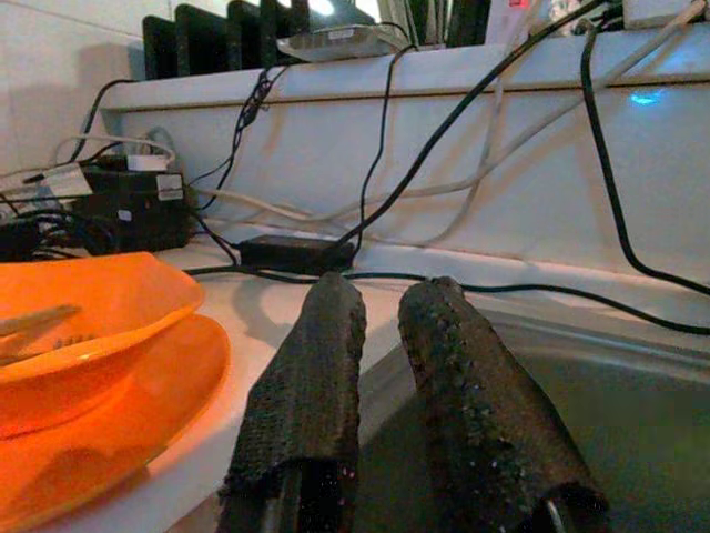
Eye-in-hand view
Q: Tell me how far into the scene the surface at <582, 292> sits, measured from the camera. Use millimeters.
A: I'd say 410mm.
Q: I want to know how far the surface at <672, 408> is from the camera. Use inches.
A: I'd say 12.8in.
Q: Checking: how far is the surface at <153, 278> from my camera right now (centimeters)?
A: Roughly 30.9cm.
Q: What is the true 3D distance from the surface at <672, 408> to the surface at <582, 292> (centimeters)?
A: They're about 11.8cm apart.
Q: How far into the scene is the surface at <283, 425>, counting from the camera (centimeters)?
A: Approximately 6.0cm.
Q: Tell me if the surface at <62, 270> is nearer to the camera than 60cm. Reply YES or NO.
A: YES.
